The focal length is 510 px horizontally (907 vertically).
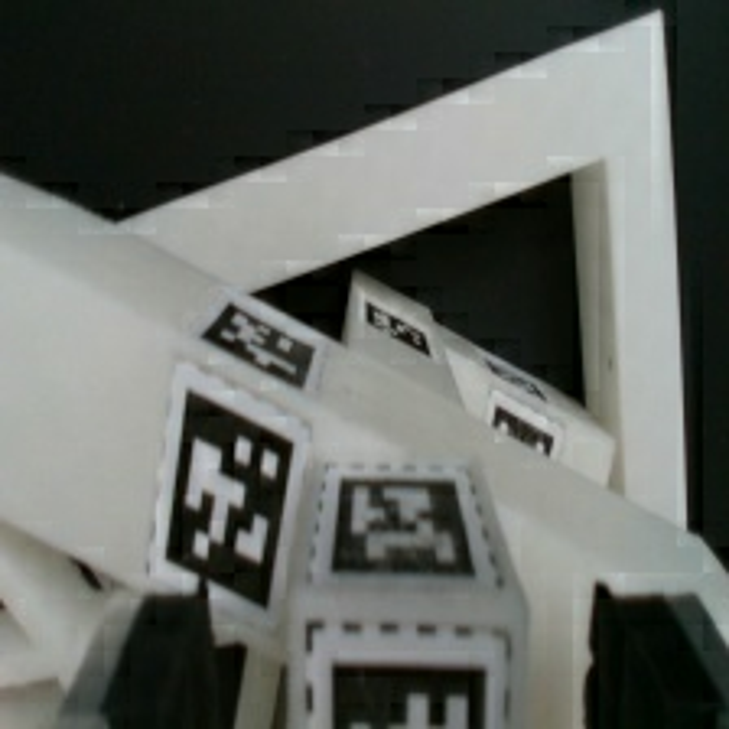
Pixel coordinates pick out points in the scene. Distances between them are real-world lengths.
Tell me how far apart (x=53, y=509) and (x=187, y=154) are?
0.104m

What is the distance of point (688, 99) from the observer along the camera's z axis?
18.0 cm

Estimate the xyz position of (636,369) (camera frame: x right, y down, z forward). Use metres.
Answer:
(0.083, 0.002, 0.162)

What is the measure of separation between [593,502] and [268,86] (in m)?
0.128

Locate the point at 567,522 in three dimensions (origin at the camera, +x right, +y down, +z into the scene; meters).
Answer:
(0.040, 0.019, 0.104)

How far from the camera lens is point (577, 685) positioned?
10.1cm

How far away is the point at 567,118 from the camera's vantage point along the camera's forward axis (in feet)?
0.500

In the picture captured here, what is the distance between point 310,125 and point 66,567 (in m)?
0.108

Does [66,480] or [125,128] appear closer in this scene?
[66,480]

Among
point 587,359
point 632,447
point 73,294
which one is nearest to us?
point 73,294

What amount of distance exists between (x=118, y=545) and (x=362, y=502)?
4.8 centimetres

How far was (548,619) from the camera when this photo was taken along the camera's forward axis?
100mm

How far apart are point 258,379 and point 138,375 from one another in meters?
0.021

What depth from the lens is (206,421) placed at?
92mm

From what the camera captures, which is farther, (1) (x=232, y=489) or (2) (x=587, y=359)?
(2) (x=587, y=359)

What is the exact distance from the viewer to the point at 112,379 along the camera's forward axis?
0.300ft

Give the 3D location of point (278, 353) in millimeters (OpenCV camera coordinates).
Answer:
(-18, -1, 102)

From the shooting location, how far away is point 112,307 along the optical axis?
0.090 m

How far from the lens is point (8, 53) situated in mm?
177

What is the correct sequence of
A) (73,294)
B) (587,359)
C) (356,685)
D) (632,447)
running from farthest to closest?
(587,359) > (632,447) > (73,294) > (356,685)

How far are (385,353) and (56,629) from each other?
3.18 inches

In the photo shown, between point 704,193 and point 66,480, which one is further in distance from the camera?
point 704,193

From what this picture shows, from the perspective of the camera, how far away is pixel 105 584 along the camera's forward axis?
11.8 cm
